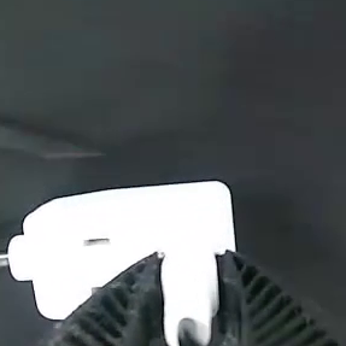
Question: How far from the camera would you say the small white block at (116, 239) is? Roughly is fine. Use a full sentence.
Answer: From where the picture was taken, the small white block at (116, 239) is about 139 mm away.

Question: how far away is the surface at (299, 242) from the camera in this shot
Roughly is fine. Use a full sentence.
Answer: In this image, the depth of the surface at (299, 242) is roughly 172 mm.

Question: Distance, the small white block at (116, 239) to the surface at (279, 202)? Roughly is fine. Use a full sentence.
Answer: In the real scene, the small white block at (116, 239) and the surface at (279, 202) are separated by 56 mm, point to point.

